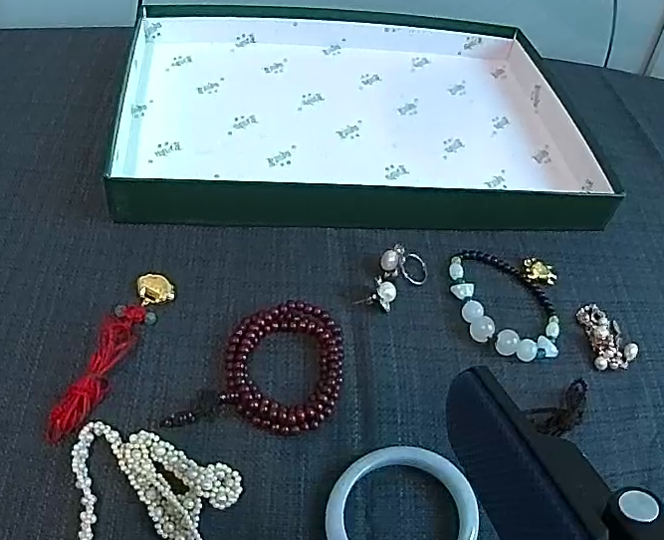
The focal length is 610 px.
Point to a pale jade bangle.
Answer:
[400, 517]

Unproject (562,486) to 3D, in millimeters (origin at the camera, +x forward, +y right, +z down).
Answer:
(81, 35, 31)

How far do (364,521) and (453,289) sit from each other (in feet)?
0.464

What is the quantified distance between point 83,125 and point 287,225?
0.164 m

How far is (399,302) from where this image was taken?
0.334m

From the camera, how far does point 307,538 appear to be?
0.803ft

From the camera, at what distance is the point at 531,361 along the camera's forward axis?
323 millimetres

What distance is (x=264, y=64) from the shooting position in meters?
0.461

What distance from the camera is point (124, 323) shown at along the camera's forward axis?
288mm

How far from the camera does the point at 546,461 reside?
8.6 cm

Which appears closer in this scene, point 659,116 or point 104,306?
point 104,306

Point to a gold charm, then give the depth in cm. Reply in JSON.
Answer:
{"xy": [110, 350], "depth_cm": 27.1}

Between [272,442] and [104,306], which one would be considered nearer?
[272,442]

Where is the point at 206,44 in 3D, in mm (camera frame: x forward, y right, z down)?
(467, -99, -184)

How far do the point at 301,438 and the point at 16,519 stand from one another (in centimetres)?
13.2

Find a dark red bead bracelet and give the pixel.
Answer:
(286, 369)

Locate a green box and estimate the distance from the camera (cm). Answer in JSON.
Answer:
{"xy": [357, 208], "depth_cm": 35.0}

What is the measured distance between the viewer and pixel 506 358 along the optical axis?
32.1 cm

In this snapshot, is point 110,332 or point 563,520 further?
point 110,332

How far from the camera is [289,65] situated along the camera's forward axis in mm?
465

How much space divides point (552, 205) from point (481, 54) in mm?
206

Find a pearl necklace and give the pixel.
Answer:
[159, 498]
